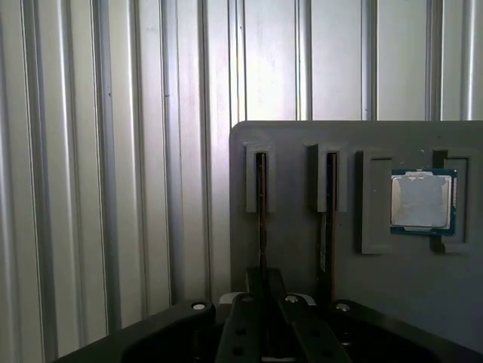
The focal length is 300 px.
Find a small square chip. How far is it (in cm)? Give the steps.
Pixel: (423, 194)
Opposite edges: (422, 234), (424, 170)
Span in pixels = sqrt((424 - 422)^2 + (234 - 170)^2) = 64 px
True span: about 3.6 cm
Distance = focal length * true span / span in pixels = 300 * 3.6 / 64 = 16.9 cm
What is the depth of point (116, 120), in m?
0.175
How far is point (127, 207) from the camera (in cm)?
17.7
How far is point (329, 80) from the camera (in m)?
0.175
